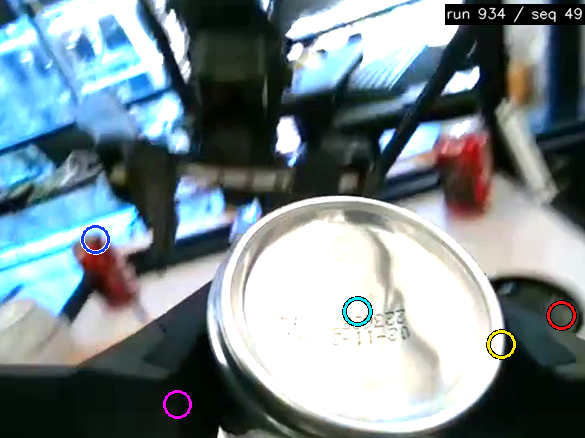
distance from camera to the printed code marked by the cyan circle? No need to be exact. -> 77 millimeters.
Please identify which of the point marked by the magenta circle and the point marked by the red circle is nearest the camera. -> The point marked by the magenta circle.
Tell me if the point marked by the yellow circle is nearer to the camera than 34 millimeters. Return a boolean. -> False
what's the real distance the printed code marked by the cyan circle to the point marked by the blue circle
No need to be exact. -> 586 millimeters.
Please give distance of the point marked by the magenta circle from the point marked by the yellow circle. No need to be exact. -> 54 millimeters.
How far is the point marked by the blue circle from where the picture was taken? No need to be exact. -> 580 millimeters.
